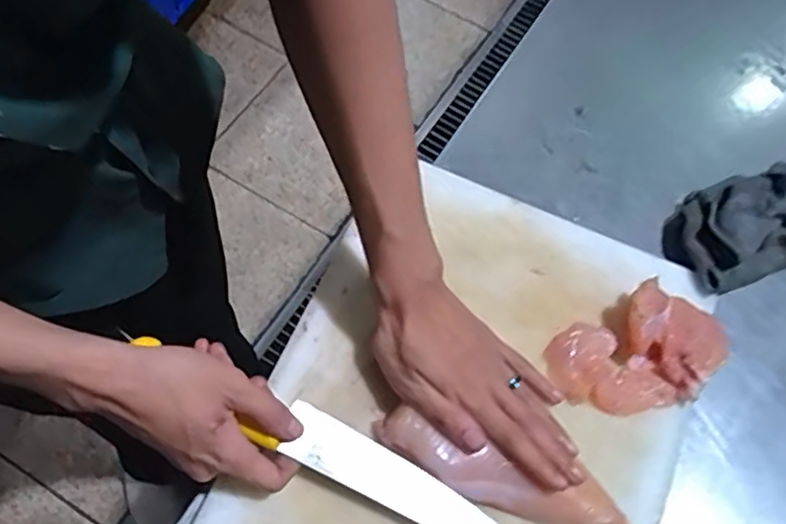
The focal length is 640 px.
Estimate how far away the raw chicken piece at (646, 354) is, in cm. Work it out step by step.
Endpoints: (566, 400), (710, 313)
True size ≈ 12.7 cm
Size in pixels = √((710 - 566)² + (400 - 313)²) = 168 px
Distance = focal length · true size / size in pixels = 640 · 12.7 / 168 = 48.4 cm
